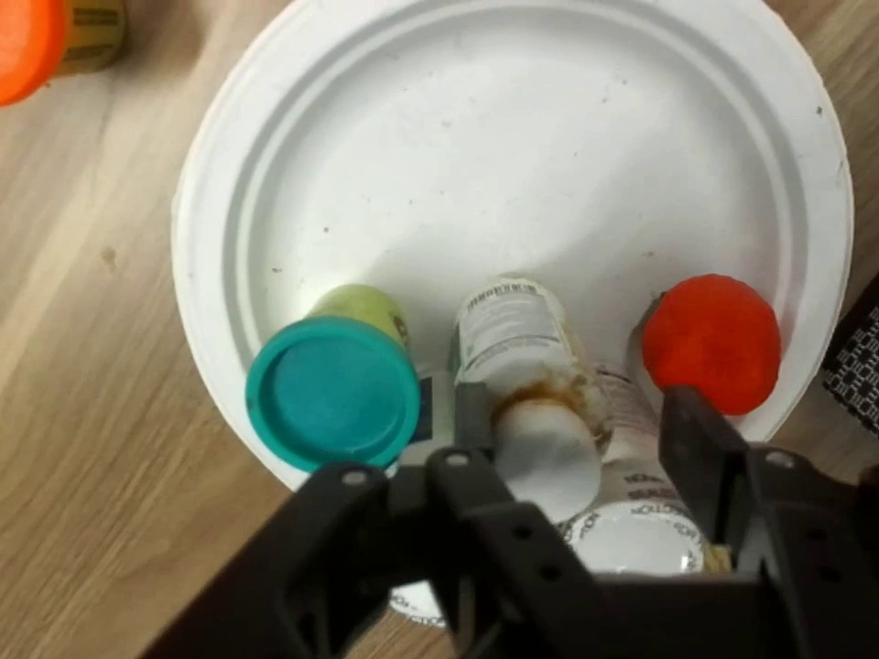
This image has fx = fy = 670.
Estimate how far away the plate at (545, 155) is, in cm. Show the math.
Real span ≈ 21.4 cm
Edges: (172, 257), (851, 186)
Apparent span = √((851 − 172)² + (257 − 186)²) = 683 px
Distance from the camera = focal length × real span / apparent span = 670 × 21.4 / 683 = 21.0 cm
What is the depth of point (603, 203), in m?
0.23
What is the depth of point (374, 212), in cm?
22.7
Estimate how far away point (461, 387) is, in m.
0.16
